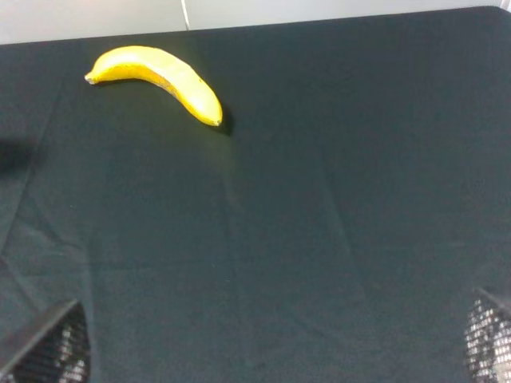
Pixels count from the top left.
- What's the approach distance from the fingertips to the banana? Answer in a sentence.
- The approach-axis offset between the TCP and the banana is 43.3 centimetres.
- Estimate the left/right move needed to align the gripper with the banana. Answer in a sentence.
- With respect to the gripper tips, the lateral displacement of the banana is 10.4 centimetres to the left.
